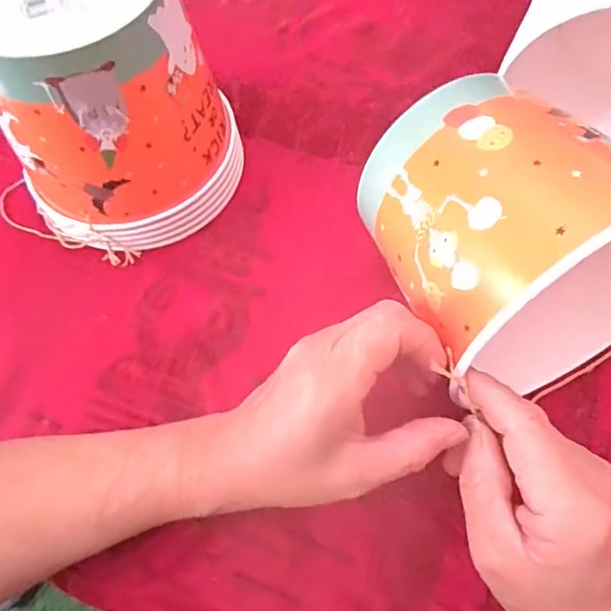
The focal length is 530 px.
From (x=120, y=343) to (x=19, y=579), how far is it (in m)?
0.148

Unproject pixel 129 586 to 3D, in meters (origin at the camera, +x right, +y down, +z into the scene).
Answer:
(-0.100, 0.159, 0.318)

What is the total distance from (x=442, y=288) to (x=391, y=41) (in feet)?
1.108

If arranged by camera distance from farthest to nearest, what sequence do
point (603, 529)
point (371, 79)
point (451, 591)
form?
point (371, 79) → point (451, 591) → point (603, 529)

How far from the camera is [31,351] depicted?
1.261ft

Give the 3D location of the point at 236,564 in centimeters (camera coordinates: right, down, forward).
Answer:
(-3.9, 14.6, 31.5)

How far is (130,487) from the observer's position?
0.277m

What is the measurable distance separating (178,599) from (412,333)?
20.2 centimetres

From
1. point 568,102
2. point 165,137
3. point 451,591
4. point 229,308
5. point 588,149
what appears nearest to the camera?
point 588,149

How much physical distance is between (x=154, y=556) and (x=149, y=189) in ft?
0.756

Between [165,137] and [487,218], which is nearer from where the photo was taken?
[487,218]

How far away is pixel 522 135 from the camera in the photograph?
10.16 inches

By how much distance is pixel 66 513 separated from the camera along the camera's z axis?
0.278 metres

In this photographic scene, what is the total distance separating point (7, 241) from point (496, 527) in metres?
0.396

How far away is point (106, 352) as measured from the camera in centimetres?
38.0

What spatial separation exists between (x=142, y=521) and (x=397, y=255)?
0.633ft

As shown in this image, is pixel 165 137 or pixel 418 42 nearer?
pixel 165 137

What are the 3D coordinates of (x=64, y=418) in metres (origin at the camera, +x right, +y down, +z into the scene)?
(-0.159, 0.073, 0.361)

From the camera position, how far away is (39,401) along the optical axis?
367 millimetres

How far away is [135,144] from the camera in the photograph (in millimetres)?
331

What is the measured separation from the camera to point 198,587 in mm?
312

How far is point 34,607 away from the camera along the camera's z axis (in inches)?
41.49

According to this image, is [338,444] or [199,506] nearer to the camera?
[338,444]
